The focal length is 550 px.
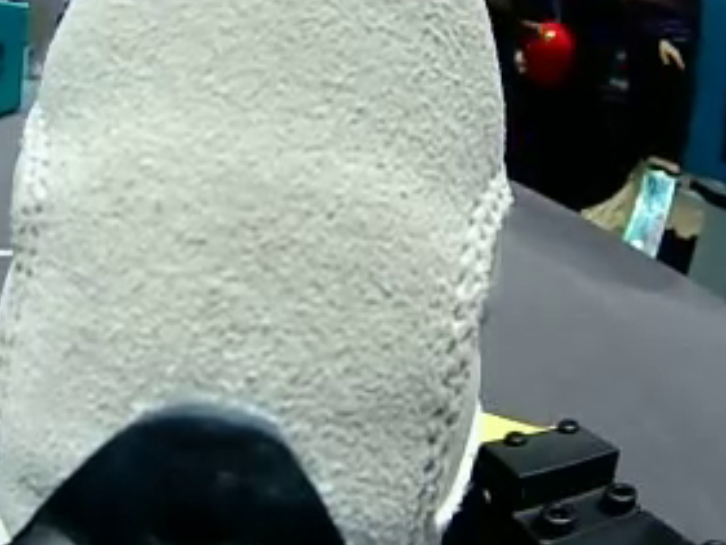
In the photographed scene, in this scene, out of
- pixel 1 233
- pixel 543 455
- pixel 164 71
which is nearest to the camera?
pixel 164 71

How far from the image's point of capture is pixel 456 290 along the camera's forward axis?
5.4 cm

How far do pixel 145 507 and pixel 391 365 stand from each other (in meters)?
0.026

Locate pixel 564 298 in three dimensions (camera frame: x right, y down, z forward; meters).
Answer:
(0.117, 0.017, 0.300)

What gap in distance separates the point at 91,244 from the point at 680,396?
24.5 cm

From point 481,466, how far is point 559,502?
0.048ft

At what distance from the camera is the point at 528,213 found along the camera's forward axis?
48.8 cm

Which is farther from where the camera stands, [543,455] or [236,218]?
[543,455]

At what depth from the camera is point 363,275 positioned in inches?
1.96

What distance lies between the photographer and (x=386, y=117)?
0.050m

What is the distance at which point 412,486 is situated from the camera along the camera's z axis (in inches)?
2.09

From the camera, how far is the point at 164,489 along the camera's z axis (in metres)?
0.044

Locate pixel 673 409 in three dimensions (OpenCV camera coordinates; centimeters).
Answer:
(13.4, 6.0, 20.0)

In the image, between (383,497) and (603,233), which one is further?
(603,233)

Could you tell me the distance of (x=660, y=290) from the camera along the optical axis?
0.345 meters

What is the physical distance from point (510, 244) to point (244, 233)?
0.354 metres

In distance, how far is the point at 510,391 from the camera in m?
0.200

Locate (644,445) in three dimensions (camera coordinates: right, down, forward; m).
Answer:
(0.107, 0.064, 0.176)

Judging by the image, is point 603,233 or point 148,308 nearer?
point 148,308

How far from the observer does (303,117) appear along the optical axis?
0.158 ft

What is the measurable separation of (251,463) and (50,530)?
0.022 m

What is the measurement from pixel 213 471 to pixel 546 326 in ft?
0.782

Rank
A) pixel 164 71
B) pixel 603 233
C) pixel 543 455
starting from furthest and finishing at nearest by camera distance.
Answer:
pixel 603 233
pixel 543 455
pixel 164 71
